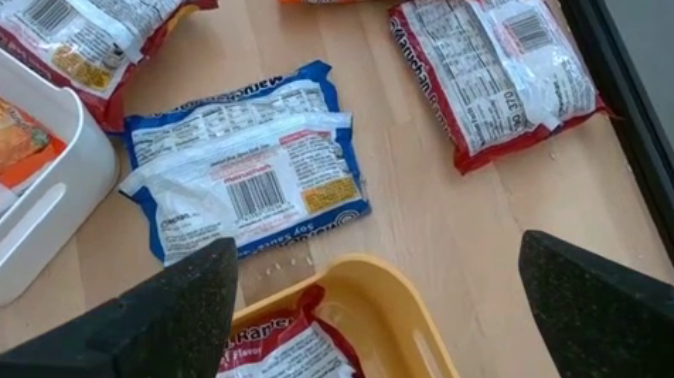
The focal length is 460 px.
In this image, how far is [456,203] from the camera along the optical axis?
0.318 m

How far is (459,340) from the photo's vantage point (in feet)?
0.970

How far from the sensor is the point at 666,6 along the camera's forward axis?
1438 mm

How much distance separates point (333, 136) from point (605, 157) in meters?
0.202

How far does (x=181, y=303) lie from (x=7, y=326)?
264 millimetres

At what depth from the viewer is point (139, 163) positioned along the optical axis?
0.916ft

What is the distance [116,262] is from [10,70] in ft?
0.420

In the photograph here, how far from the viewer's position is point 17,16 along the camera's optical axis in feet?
0.937

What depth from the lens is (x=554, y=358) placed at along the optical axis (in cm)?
9.3

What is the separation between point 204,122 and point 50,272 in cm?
13.2

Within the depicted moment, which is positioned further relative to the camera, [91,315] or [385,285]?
[385,285]

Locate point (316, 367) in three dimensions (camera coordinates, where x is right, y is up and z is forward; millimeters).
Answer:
(-11, -92, 240)

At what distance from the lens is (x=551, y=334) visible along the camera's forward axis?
3.66 inches

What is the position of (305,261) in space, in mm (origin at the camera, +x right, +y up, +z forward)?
(-21, -46, 298)

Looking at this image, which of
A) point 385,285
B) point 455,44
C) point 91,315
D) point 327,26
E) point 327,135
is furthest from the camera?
point 327,26

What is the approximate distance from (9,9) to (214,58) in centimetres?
12.9

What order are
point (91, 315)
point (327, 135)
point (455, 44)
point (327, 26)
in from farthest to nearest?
point (327, 26), point (455, 44), point (327, 135), point (91, 315)

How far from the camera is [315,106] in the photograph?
0.296 meters

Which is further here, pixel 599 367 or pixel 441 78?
pixel 441 78

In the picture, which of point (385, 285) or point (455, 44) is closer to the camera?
point (385, 285)

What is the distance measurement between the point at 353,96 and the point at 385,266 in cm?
15.0

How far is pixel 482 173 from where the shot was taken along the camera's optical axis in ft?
1.065

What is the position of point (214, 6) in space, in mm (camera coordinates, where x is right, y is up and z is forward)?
(-82, 123, 307)
